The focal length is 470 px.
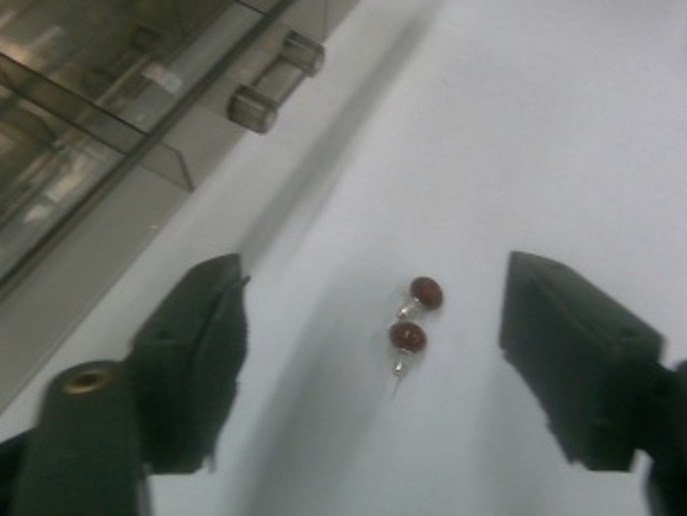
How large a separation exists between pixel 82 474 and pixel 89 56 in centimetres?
15.2

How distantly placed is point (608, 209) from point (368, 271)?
92 millimetres

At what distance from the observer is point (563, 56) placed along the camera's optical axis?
0.676ft

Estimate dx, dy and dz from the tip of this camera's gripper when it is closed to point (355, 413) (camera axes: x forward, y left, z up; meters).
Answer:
(0.021, 0.003, -0.037)

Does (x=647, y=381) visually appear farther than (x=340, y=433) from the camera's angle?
No

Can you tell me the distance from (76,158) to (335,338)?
0.118 m

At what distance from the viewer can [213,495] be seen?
0.403 ft

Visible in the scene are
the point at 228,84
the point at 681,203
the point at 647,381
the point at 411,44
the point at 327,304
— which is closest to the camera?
the point at 647,381

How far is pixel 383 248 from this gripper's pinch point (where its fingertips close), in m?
0.047

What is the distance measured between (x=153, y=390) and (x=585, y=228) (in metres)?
0.155

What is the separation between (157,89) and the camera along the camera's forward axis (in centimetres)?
18.6

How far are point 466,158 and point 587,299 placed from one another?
0.110 m

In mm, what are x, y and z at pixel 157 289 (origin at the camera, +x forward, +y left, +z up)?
(148, 60, -10)

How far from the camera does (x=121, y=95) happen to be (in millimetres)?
175

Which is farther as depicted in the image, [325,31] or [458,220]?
[325,31]

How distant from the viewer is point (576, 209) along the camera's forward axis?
0.170 m

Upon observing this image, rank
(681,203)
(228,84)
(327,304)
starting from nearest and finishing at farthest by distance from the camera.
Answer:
(228,84), (327,304), (681,203)

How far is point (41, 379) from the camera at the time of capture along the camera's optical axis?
13.1cm

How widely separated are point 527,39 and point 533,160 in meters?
0.068

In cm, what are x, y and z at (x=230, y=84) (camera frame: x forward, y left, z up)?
(11.6, 2.8, 4.3)

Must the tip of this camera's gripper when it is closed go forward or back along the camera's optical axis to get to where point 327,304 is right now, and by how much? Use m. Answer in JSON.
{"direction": "forward", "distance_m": 0.035}

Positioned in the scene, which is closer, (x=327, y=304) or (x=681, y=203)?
(x=327, y=304)

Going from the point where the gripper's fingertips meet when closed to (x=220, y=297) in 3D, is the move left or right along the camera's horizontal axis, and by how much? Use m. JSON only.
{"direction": "left", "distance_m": 0.027}

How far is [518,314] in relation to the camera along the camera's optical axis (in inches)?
3.51

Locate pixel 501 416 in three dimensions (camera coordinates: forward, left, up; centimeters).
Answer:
(13.7, -4.6, -4.6)

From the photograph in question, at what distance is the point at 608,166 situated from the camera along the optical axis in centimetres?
18.0

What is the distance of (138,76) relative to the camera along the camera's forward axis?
7.03 inches
